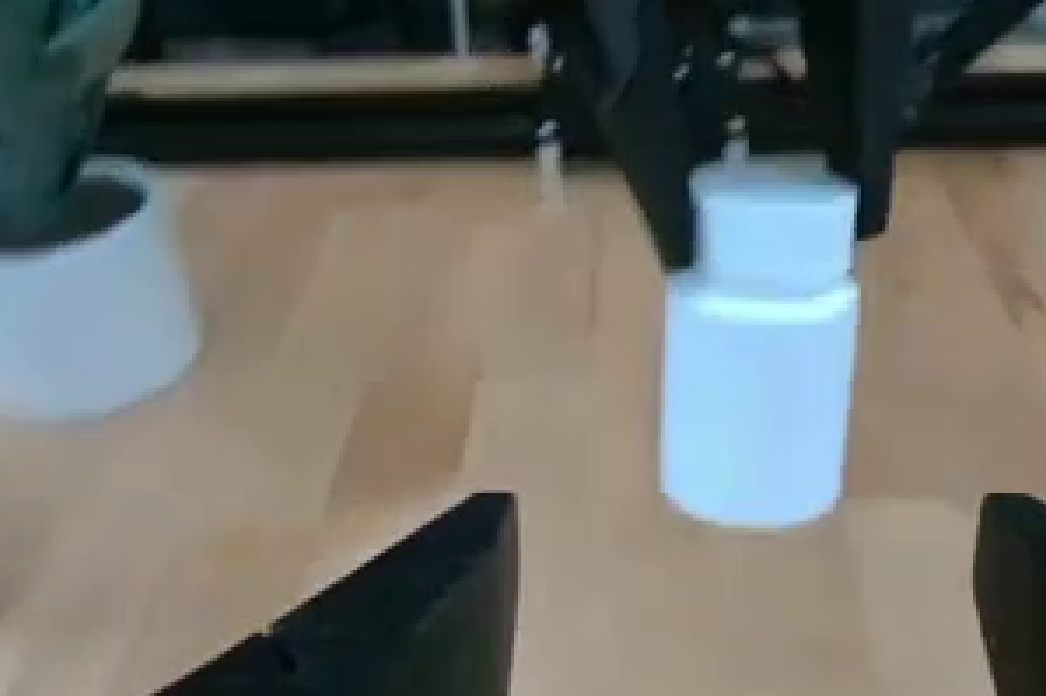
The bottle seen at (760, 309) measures 4.0 centimeters across.
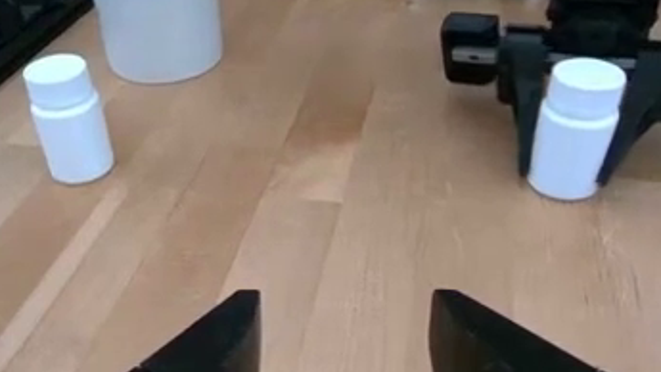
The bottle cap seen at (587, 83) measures 3.4 centimeters across.
